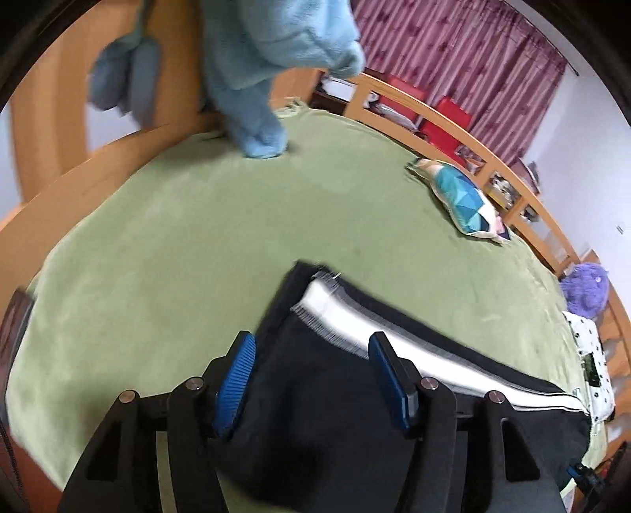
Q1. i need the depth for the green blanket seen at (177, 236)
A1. 9.4 inches

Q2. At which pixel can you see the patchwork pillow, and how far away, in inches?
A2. (461, 197), 22.3 inches

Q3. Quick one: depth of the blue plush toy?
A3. 14.6 inches

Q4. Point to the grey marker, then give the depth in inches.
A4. not in view

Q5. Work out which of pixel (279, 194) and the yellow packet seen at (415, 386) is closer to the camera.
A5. no yellow packet visible

